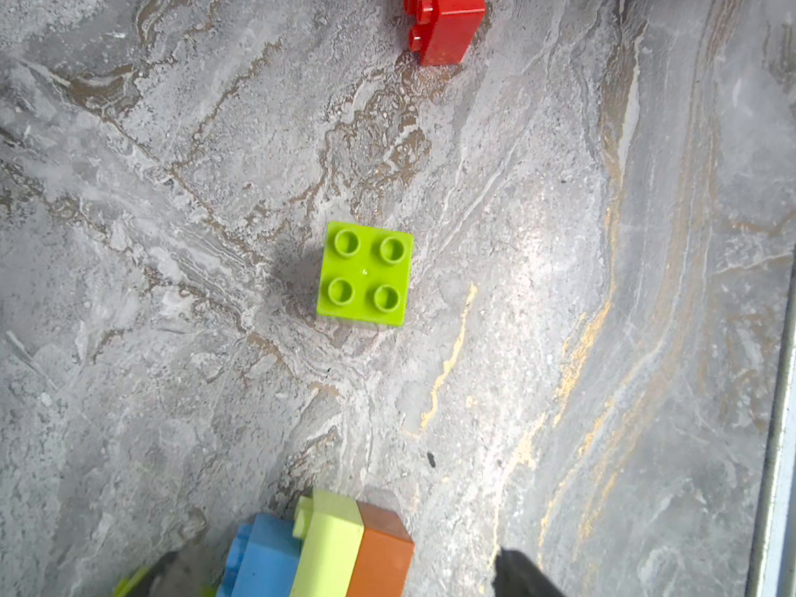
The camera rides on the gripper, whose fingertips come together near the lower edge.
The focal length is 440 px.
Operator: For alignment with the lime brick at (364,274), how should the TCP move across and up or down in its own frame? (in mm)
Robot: Aligning the claw with the lime brick at (364,274) in the tool frame takes 6 mm right and 35 mm up.
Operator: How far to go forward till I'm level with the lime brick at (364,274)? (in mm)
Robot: For the fingertips to be even with the lime brick at (364,274), the arm must advance 82 mm.
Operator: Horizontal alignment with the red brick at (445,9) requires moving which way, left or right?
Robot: Horizontally, the red brick at (445,9) is offset from the gripper to the right.
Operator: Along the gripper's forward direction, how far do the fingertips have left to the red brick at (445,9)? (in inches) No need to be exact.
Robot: Along where the gripper points, the separation between its tips and the red brick at (445,9) is 6 in.
